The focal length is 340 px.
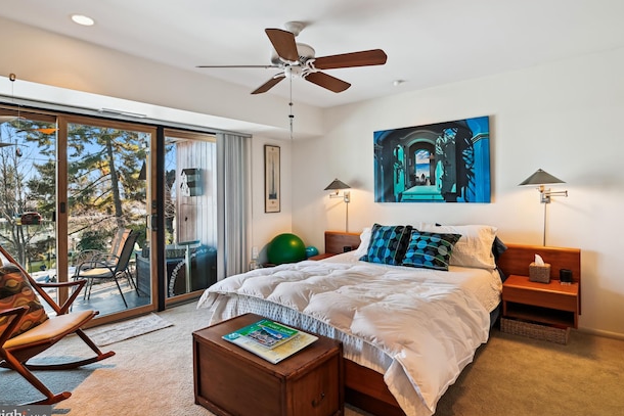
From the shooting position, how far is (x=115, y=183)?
3672 millimetres

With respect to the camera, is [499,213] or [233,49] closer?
[233,49]

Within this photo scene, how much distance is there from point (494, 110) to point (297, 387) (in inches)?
134

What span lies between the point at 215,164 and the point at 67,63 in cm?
202

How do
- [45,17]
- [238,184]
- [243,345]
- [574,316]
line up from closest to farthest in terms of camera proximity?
[243,345]
[45,17]
[574,316]
[238,184]

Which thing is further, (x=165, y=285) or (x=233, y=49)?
(x=165, y=285)

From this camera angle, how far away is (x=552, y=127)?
132 inches

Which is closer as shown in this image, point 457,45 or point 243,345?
point 243,345

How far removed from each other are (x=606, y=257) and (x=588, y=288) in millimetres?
333

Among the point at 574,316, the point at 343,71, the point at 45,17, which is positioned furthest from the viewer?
the point at 343,71

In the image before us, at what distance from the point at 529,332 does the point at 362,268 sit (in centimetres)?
158

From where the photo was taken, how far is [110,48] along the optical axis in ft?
9.49

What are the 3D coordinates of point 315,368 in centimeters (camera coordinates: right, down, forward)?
(2, 84, 178)

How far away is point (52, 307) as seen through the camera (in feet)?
9.02

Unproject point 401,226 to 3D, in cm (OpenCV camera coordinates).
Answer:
(98, 20, 376)

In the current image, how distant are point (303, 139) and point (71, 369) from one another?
3.87 meters

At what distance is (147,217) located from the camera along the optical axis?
3909 mm

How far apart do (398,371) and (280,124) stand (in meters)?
3.33

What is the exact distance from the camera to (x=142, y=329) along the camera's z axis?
336 cm

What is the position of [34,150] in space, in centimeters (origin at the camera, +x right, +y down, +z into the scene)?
(-254, -52, 312)

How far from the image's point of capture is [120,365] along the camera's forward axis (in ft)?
8.72

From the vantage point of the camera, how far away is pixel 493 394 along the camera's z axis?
2.25 metres

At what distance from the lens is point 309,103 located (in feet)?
15.5
